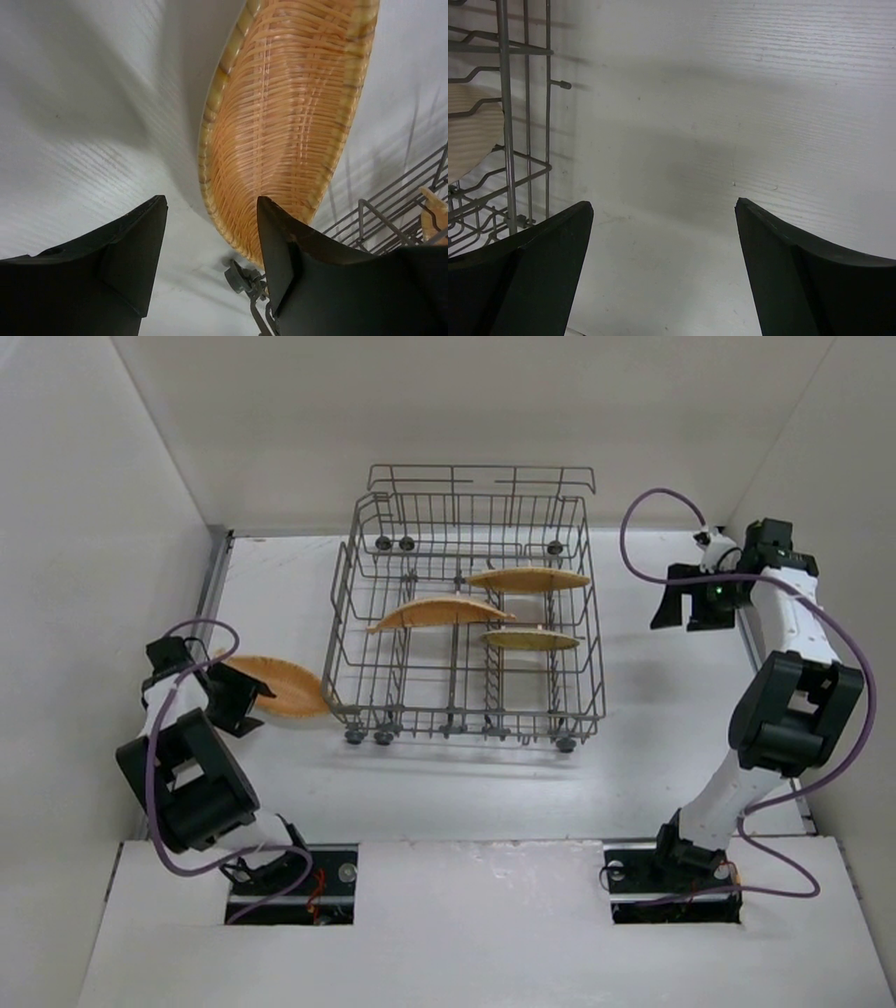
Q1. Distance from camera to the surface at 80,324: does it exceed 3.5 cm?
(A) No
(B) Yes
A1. (B)

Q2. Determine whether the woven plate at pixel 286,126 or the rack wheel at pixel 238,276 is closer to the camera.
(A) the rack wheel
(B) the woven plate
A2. (B)

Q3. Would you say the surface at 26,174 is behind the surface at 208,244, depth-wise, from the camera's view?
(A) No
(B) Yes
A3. (A)

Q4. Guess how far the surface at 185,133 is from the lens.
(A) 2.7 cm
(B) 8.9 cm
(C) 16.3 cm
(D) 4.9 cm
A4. (C)

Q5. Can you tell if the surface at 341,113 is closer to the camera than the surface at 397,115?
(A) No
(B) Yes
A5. (B)

